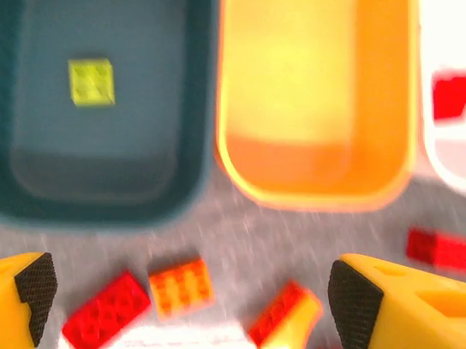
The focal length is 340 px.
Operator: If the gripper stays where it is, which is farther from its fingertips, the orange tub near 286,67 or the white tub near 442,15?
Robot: white tub
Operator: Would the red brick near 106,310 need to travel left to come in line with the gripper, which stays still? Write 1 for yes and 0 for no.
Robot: 0
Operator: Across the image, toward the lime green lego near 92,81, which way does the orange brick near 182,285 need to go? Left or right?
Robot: left
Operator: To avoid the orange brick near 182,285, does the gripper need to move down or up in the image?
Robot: up
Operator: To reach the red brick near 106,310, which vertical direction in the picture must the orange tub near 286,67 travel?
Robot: down
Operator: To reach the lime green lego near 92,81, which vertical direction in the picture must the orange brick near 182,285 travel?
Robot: up
